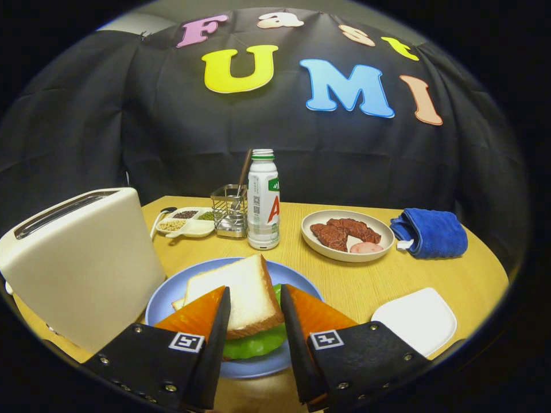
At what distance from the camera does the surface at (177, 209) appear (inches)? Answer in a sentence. The camera is separated from the surface at (177, 209) by 20.4 inches.
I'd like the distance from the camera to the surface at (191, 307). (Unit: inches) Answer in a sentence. From where the picture was taken, the surface at (191, 307) is about 3.8 inches away.
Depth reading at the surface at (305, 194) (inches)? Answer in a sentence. The estimated depth of the surface at (305, 194) from the camera is 27.2 inches.
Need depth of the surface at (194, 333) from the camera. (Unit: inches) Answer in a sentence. The distance between the lens and the surface at (194, 333) is 2.7 inches.
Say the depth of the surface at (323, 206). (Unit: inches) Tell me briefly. The surface at (323, 206) sits 24.3 inches from the camera.
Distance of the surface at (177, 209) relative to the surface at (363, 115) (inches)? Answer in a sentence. Measured point to point, the surface at (363, 115) and the surface at (177, 209) are 29.3 inches apart.
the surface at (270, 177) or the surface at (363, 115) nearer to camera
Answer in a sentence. Of the surface at (270, 177) and the surface at (363, 115), the lower depth value goes to the surface at (270, 177).
